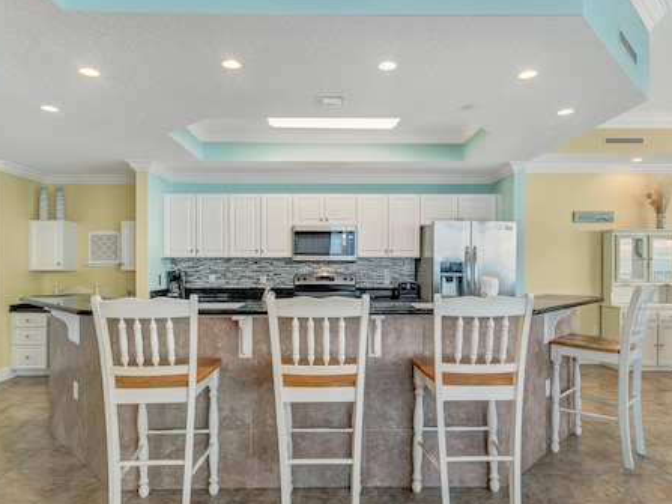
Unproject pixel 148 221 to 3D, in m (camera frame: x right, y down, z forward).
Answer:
(-2.08, -0.33, 4.89)

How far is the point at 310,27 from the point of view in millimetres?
2169

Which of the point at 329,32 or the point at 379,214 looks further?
the point at 379,214

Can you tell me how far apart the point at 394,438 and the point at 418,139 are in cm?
336

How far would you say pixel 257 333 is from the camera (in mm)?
2490

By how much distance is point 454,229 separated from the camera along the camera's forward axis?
4.93 meters

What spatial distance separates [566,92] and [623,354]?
1.73 m

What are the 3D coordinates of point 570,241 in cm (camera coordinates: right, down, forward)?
(293, -13, 542)

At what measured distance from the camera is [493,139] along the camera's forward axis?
13.4ft

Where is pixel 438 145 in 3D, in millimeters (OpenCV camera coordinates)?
(1150, -1191, 4929)

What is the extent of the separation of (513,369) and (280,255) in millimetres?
3718

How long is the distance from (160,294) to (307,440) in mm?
3253

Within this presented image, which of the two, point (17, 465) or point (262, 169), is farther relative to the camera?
point (262, 169)

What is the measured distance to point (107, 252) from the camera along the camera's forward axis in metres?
5.57

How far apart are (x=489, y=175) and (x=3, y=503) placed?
5409 mm

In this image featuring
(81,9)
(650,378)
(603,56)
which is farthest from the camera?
(650,378)

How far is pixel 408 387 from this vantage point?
2489mm

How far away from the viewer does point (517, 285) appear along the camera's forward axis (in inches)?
204

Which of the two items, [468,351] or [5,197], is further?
[5,197]

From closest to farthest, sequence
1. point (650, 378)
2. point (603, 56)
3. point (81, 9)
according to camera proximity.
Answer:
point (81, 9) → point (603, 56) → point (650, 378)

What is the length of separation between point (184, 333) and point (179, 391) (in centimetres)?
54

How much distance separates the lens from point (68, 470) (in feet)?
8.85

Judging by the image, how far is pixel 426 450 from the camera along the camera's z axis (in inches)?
87.9
